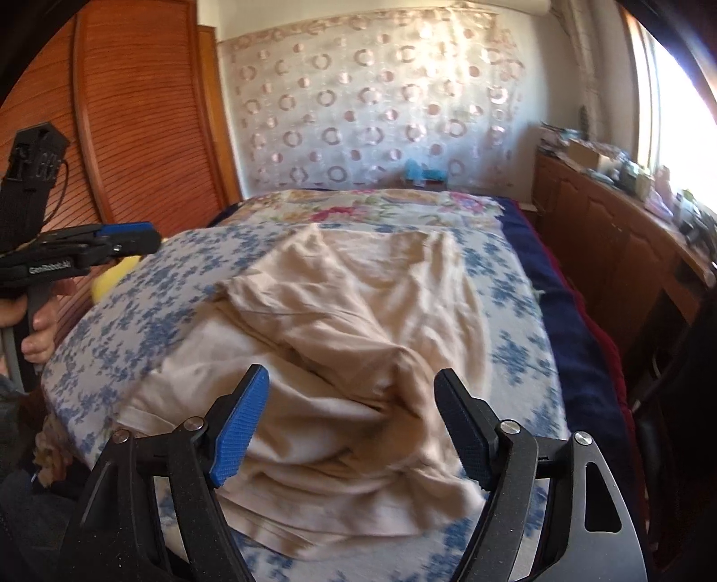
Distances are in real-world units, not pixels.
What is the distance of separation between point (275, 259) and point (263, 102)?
2.15 meters

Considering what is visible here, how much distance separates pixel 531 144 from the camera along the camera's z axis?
1.60m

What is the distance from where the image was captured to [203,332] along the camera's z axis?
23.7cm

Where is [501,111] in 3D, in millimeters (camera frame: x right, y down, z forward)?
(1026, -1287, 1474)

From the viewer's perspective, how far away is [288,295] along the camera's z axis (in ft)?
0.87

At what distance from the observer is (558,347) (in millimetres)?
511

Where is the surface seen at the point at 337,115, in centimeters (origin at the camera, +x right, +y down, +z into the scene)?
(-14.6, -132.4, 178.3)

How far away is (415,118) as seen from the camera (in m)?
1.71

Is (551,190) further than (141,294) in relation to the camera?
Yes

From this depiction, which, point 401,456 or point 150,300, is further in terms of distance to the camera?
point 150,300

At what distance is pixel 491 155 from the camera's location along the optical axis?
67.18 inches

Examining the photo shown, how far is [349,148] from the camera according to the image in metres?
1.93

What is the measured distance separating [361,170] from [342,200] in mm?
826

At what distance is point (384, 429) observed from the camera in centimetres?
14.0

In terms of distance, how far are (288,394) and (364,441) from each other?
0.05 m

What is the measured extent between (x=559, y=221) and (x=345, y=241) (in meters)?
1.74

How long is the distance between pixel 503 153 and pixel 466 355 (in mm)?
2077

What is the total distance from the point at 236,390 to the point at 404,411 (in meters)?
0.09

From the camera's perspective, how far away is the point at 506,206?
120.6cm

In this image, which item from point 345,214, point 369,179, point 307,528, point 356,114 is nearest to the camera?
point 307,528

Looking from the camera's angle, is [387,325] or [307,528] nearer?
[307,528]

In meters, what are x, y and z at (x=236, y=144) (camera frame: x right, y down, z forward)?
(-1.063, -1.292, 2.015)

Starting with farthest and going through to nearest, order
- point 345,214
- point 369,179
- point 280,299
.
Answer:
1. point 369,179
2. point 345,214
3. point 280,299
